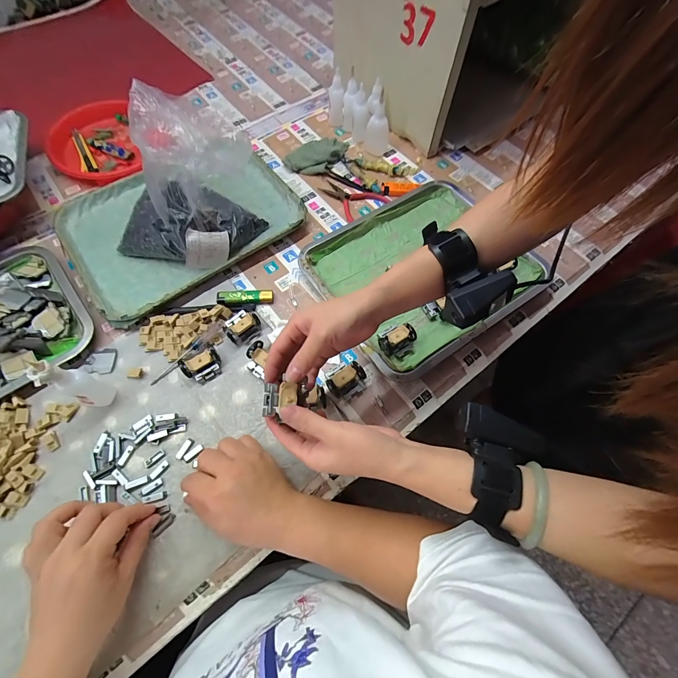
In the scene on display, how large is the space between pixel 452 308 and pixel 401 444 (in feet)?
0.435

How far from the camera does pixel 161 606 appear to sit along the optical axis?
33.4 centimetres

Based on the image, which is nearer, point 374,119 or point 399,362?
point 399,362

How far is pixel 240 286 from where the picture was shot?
0.502 meters

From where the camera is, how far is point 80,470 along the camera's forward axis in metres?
0.387

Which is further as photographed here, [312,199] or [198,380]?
[312,199]

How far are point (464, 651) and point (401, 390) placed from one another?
26.9 centimetres

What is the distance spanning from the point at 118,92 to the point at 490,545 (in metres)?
1.392

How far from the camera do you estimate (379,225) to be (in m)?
0.551

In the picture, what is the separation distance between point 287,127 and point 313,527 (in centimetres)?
71.3

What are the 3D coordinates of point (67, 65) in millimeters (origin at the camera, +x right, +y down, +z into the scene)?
(-716, -721, 863)

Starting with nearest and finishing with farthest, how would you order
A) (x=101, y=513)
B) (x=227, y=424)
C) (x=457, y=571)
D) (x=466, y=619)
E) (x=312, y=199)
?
(x=466, y=619)
(x=457, y=571)
(x=101, y=513)
(x=227, y=424)
(x=312, y=199)

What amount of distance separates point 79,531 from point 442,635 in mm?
321

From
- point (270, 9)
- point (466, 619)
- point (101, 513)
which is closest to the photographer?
point (466, 619)

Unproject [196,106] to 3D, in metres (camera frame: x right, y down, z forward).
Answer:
(-0.306, -0.499, 0.704)

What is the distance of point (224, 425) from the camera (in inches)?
16.17

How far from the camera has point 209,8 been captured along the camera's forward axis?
86.3 cm

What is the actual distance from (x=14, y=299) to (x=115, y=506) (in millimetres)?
329

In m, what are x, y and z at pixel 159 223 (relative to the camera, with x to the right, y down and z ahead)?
(-0.260, -0.168, 0.476)

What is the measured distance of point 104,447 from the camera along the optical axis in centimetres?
39.4

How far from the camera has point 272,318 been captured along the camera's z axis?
48.1 cm

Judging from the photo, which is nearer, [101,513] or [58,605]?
[58,605]

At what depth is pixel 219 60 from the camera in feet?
2.521
